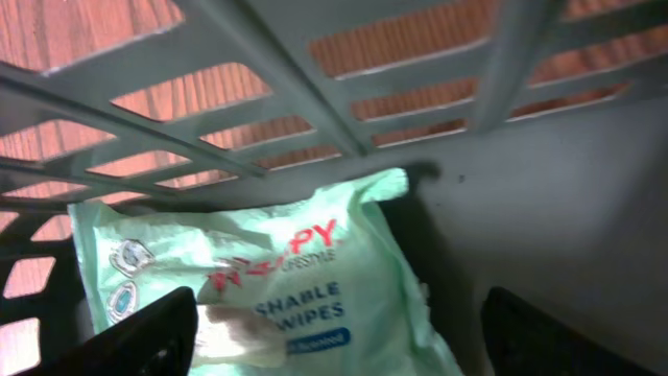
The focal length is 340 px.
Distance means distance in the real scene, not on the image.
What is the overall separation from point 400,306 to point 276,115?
6.1 centimetres

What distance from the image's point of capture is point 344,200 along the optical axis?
0.09 metres

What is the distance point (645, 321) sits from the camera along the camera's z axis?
99 mm

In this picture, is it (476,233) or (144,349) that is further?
(476,233)

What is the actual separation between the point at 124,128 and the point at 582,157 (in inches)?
4.84

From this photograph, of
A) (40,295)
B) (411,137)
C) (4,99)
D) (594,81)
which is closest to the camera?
(4,99)

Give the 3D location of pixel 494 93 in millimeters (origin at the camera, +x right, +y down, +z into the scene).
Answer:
(34, -20, 73)

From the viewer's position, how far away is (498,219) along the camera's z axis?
110mm

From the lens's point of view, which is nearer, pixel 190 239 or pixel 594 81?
pixel 594 81

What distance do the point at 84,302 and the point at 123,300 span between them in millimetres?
61

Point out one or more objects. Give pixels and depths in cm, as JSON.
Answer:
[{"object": "grey plastic lattice basket", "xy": [312, 94], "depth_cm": 6.3}]

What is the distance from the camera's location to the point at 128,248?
11.1 cm

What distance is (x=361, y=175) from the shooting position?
0.12 metres

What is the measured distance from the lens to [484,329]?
93 mm

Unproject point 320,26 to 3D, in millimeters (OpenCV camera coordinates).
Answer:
(-2, -21, 44)

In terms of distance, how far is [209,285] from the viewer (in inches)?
3.78

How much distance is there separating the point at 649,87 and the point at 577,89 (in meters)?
0.02

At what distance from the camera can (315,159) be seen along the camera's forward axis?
10.5 cm
